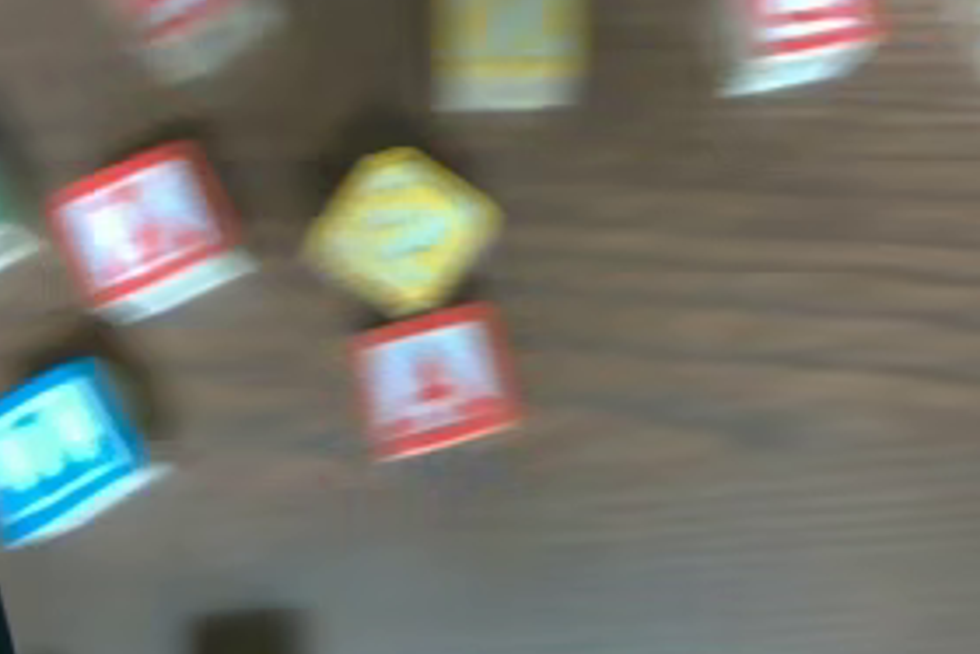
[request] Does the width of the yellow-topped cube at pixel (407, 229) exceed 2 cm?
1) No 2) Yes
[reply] 2) Yes
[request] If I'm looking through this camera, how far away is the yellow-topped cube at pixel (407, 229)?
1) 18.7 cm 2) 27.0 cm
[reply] 2) 27.0 cm
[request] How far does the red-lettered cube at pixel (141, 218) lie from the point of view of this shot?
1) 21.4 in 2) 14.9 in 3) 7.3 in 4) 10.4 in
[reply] 4) 10.4 in
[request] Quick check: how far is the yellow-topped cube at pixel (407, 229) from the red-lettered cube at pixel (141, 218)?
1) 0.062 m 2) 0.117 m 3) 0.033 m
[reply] 1) 0.062 m
